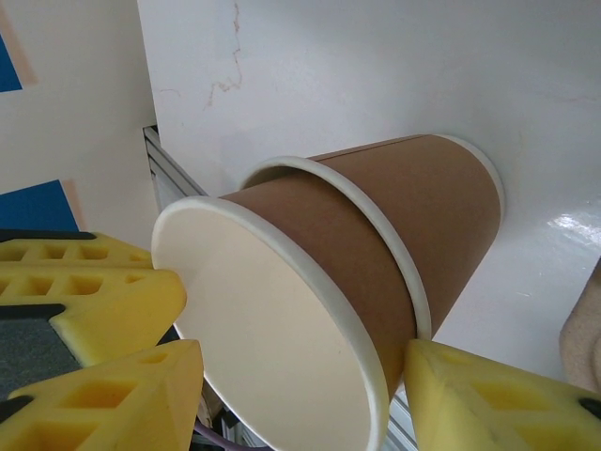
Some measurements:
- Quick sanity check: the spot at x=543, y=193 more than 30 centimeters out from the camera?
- nope
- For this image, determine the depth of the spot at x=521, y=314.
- around 17.0 centimeters
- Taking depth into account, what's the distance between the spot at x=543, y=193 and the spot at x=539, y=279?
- around 3.9 centimeters
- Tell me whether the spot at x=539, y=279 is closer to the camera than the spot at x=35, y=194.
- yep
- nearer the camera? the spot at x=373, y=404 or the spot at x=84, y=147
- the spot at x=373, y=404
